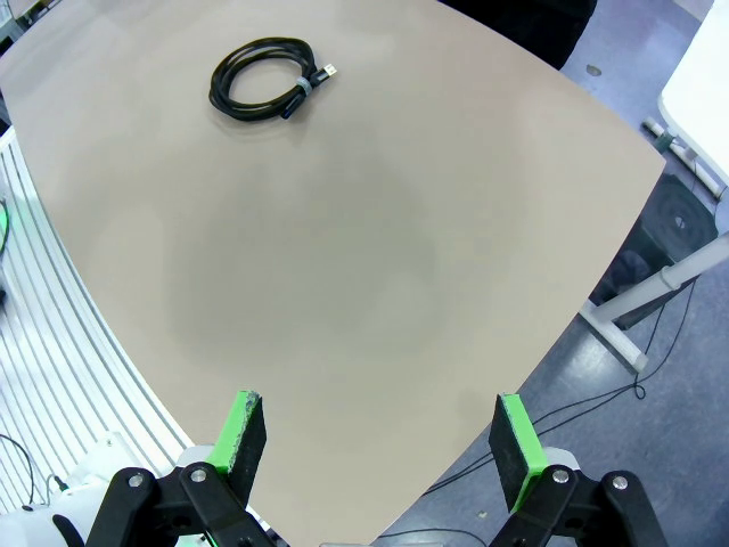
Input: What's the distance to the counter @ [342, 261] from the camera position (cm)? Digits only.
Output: 38.4
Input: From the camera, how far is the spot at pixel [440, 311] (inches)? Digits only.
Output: 14.4
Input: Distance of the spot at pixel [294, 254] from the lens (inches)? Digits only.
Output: 15.3
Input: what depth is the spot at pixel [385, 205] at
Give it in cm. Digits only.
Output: 39.9
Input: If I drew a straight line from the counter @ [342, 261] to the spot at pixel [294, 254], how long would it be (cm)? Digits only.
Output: 4.7
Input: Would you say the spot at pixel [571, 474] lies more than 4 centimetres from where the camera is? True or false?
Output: true
